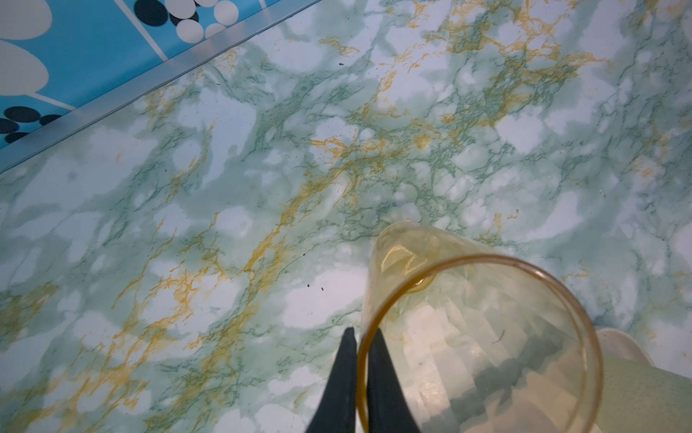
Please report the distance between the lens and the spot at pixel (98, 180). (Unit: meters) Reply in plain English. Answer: The estimated depth of the spot at pixel (98, 180) from the camera is 0.223 m.
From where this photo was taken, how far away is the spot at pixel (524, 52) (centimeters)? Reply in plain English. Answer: Looking through the camera, the spot at pixel (524, 52) is about 25.5 cm away.
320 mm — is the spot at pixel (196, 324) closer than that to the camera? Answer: yes
